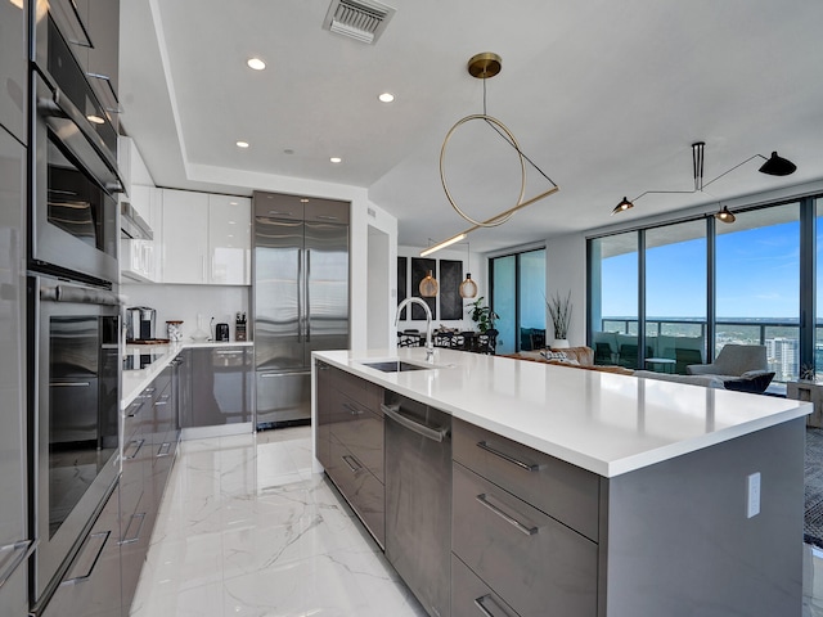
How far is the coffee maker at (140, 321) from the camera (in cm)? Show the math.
Edge pixels: (140, 306), (140, 341)
Actual size ≈ 33.7 cm
Size in the image = 341 − 306 = 35 px
Focal length ≈ 420 px
Distance = focal length × actual size ÷ size in the image = 420 × 33.7 ÷ 35 = 404.4 cm
